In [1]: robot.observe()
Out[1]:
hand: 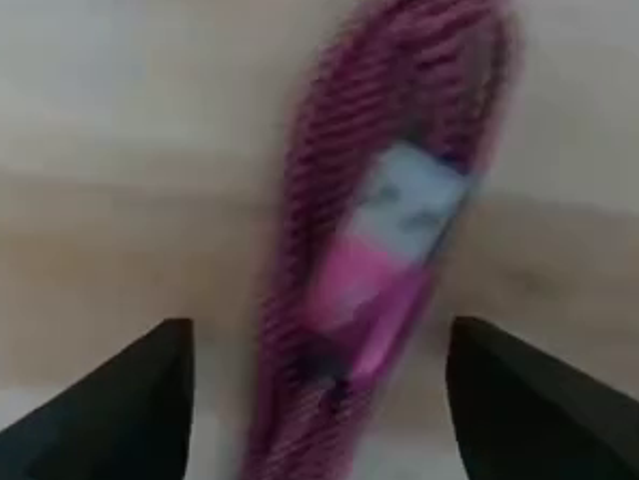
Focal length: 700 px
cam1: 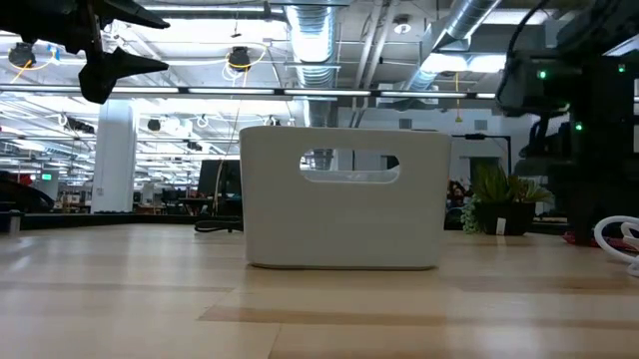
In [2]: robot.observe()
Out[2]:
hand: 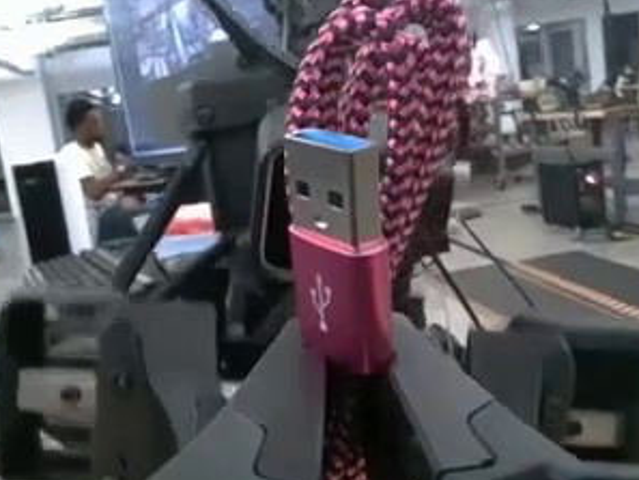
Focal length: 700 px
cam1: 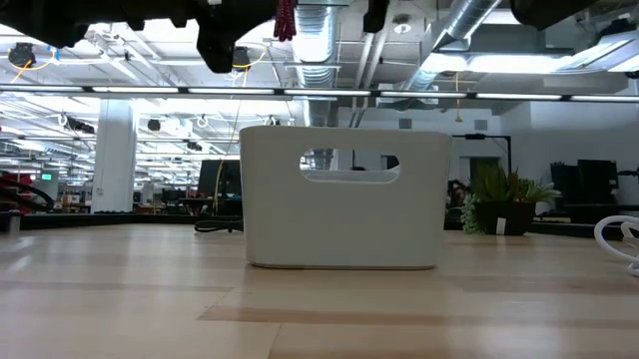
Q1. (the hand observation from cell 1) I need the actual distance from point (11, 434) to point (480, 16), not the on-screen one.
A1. roughly 0.079m

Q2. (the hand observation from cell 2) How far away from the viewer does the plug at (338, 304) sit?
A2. Depth: 0.090m.

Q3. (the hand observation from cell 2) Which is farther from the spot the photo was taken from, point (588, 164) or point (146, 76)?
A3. Point (588, 164).

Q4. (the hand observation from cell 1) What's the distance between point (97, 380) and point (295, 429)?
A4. Roughly 0.039m.

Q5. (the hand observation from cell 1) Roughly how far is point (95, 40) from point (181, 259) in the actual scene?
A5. Just about 0.036m.

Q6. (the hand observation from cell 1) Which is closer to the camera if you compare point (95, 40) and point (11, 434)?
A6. The closer one is point (11, 434).

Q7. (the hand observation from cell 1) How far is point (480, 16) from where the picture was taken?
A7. The depth is 0.097m.

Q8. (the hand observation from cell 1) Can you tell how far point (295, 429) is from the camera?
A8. It's about 0.108m away.

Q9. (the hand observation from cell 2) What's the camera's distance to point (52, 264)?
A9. About 1.363m from the camera.

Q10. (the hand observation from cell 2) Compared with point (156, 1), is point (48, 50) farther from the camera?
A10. yes

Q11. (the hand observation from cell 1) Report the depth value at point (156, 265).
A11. Maybe 0.108m.

